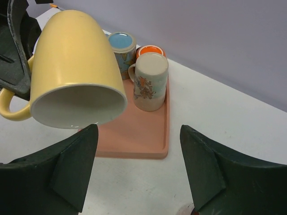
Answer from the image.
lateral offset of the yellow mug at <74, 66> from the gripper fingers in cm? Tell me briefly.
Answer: Approximately 5 cm left.
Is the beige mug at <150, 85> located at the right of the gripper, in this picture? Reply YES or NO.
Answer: YES
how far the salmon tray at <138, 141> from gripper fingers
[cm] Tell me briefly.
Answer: 31 cm.
